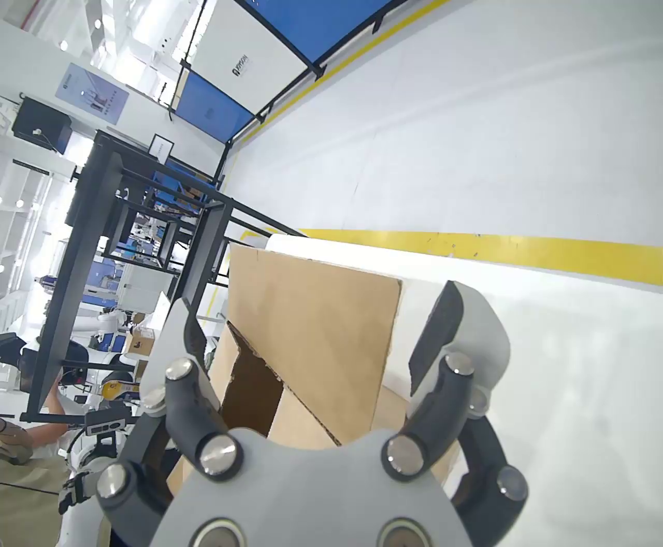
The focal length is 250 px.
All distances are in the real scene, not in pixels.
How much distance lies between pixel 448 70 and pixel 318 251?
1443 mm

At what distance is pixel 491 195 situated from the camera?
92.8 centimetres

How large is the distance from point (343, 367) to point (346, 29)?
109.21 inches

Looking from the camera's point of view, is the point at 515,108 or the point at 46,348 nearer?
the point at 46,348

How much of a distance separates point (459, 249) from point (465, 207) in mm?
193

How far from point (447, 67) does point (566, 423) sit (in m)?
1.712

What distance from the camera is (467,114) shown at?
3.652 feet

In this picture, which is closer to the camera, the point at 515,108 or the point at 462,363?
the point at 462,363

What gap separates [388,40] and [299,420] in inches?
97.90

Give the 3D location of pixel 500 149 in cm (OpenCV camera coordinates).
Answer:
(71.3, -49.4, 95.8)

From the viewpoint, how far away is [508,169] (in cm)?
90.8

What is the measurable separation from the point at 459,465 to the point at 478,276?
19.6 cm

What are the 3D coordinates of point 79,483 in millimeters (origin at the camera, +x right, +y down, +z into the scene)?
(-389, 336, 362)

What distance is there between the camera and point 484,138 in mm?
1022

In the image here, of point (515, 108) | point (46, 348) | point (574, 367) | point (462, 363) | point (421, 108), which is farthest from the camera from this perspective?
point (421, 108)

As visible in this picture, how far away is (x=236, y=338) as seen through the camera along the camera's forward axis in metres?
0.334

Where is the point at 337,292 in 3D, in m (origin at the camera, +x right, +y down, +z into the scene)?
(0.010, 0.015, 0.179)

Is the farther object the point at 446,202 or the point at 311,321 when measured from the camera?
the point at 446,202

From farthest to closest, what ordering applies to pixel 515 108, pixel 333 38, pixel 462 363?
pixel 333 38
pixel 515 108
pixel 462 363

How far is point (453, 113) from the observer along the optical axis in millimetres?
1174

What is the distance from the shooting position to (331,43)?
211.7cm

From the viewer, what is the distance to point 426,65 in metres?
1.394

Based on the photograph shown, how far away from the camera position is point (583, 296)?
0.206m
